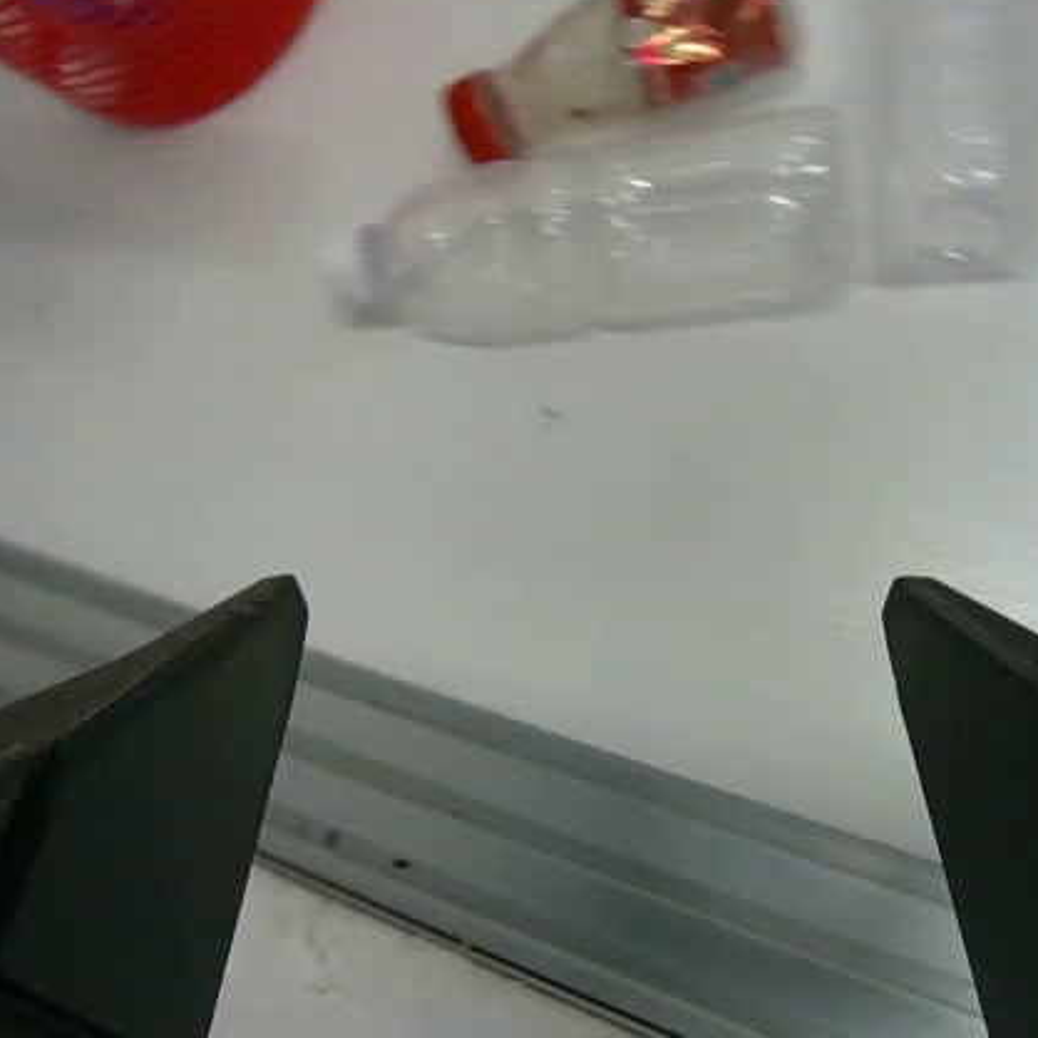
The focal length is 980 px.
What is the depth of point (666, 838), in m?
0.334
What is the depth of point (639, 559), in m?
0.365
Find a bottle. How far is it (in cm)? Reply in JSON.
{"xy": [708, 224], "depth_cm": 38.3}
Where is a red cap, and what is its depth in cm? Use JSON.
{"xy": [473, 105], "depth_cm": 40.5}
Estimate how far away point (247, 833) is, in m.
0.126
